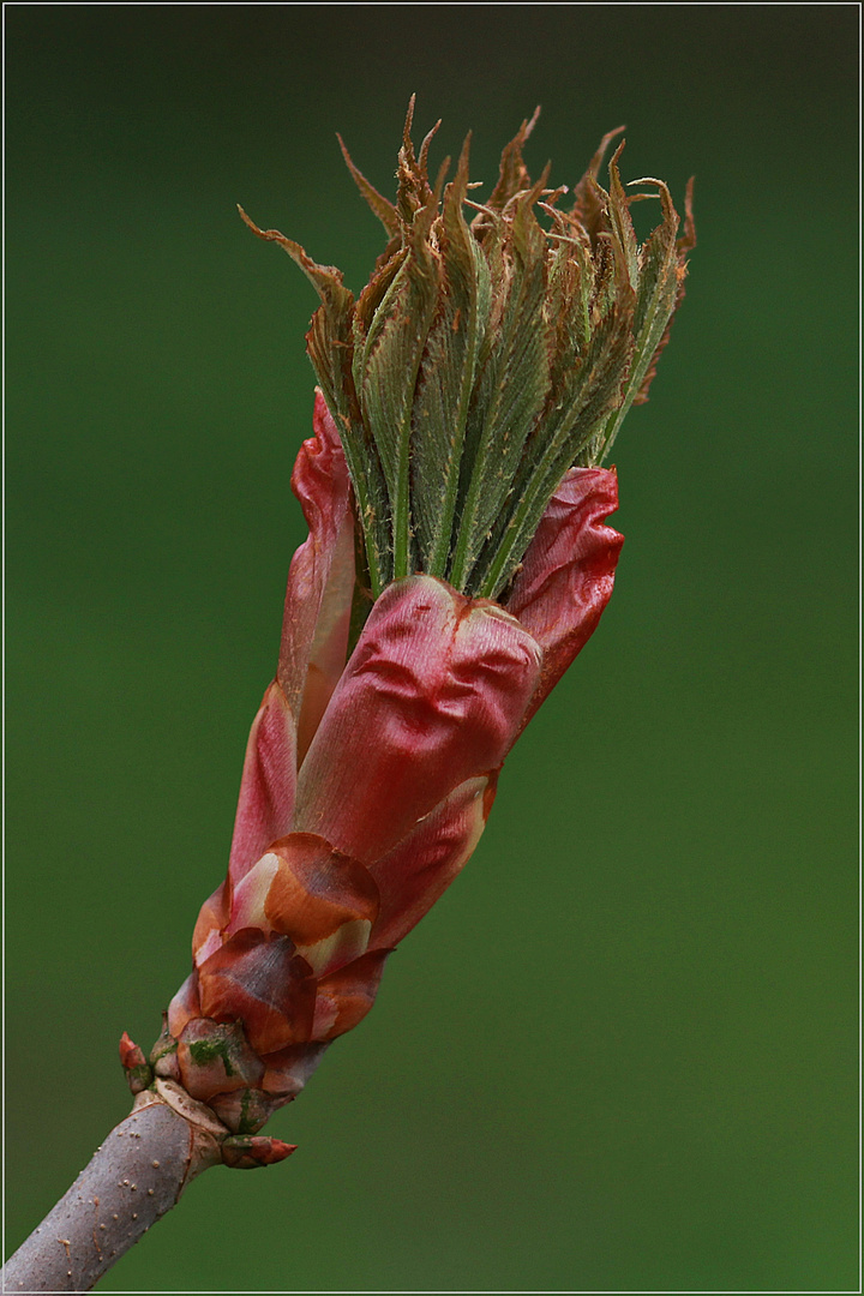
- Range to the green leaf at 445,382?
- around 14.2 cm
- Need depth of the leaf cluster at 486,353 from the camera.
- around 14.1 cm
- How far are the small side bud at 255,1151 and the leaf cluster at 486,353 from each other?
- around 6.6 cm
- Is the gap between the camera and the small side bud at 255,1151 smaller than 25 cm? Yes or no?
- yes
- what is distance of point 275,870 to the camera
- around 14.2 cm
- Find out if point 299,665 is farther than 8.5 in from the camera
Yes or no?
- no
